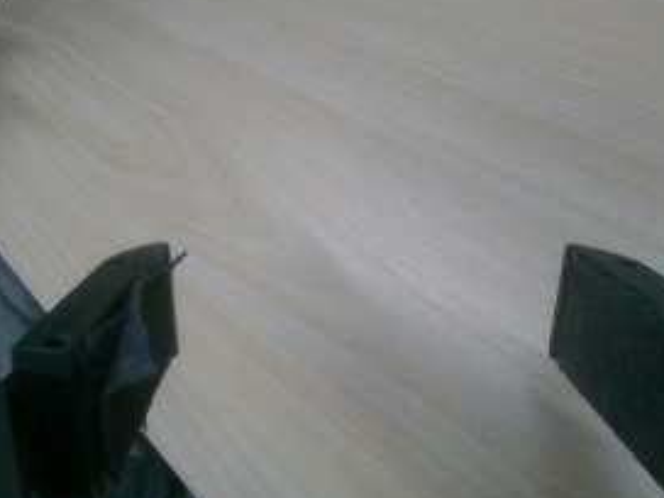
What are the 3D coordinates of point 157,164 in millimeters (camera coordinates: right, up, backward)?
(-64, 31, -191)

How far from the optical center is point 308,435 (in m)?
0.13

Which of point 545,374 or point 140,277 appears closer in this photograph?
point 140,277

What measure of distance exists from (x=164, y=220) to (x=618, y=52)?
0.15 metres

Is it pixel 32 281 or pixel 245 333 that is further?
pixel 32 281

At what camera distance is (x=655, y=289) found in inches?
3.13

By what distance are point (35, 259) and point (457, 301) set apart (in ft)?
0.49

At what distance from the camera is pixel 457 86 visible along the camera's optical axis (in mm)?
168

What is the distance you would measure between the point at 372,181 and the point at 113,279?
0.10 m

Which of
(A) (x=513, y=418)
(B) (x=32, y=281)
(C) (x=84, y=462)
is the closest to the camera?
(C) (x=84, y=462)

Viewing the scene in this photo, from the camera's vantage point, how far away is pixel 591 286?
0.291 ft

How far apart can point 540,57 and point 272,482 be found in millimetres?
145

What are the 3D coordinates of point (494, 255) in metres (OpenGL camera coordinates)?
(0.042, -0.002, -0.141)

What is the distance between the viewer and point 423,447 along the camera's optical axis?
125 millimetres

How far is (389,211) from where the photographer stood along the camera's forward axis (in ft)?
0.51

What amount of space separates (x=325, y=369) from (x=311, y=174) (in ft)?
0.21

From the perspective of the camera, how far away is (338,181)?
0.17 metres

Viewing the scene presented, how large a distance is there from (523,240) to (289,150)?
8.0 centimetres

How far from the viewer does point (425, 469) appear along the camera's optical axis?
12.3cm

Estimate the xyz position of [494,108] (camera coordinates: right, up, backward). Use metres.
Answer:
(0.049, 0.042, -0.160)

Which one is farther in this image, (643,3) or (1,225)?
(1,225)

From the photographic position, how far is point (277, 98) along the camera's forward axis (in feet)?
0.62

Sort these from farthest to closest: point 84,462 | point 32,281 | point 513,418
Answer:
point 32,281, point 513,418, point 84,462
